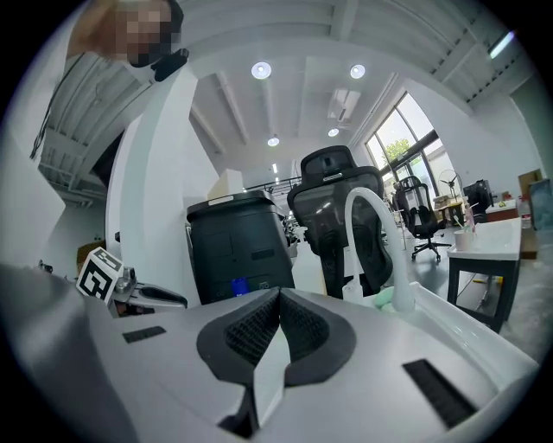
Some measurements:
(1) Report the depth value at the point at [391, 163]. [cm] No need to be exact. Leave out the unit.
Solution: 414
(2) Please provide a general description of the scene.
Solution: The photograph shows a bright indoor workspace with a high white ceiling, round ceiling lights and tall windows, seen through a fisheye lens. Black mesh-backed chairs, a large black container-like object and a white curved faucet-like fixture are visible beyond the gripper. A white-topped table stands on the right, and a cube bearing a black-and-white marker is on the left.
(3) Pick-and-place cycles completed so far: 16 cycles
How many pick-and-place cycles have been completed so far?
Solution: A total of 16 cycles have been completed so far.
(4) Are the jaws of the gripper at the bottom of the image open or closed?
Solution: They appear closed.
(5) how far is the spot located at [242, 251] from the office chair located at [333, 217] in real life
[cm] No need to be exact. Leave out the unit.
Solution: 51
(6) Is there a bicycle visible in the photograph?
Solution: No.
